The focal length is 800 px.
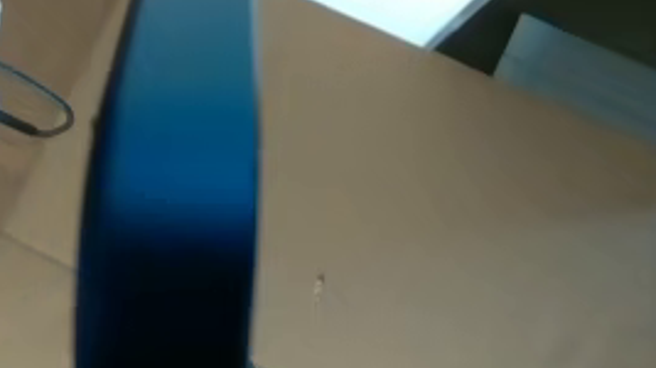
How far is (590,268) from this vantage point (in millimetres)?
940

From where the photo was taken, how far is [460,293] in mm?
931

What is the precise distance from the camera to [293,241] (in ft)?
3.027

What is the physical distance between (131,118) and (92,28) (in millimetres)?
891

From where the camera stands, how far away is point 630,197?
94.7cm

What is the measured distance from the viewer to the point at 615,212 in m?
0.945

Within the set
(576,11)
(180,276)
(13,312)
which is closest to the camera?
(180,276)

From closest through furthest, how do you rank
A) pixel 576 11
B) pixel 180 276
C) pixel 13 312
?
pixel 180 276 < pixel 13 312 < pixel 576 11

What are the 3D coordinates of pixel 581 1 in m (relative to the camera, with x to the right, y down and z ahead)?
(0.326, -0.244, 1.114)

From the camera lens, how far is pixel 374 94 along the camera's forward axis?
938 mm

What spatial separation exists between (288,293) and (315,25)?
310mm

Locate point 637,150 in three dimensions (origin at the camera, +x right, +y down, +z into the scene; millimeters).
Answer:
(330, -39, 949)

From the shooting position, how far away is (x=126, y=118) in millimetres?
59

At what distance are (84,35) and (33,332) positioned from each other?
356 mm

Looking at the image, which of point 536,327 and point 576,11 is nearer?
point 536,327

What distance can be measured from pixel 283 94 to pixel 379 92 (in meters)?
0.109

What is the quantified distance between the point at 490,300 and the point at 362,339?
0.145 m

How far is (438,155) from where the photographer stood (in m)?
0.938

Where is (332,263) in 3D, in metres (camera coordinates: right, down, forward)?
(0.001, 0.088, 0.924)

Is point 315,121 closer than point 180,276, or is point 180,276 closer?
point 180,276

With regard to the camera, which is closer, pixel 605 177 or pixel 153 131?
pixel 153 131

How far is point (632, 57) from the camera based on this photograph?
1163mm

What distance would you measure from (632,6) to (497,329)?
531mm
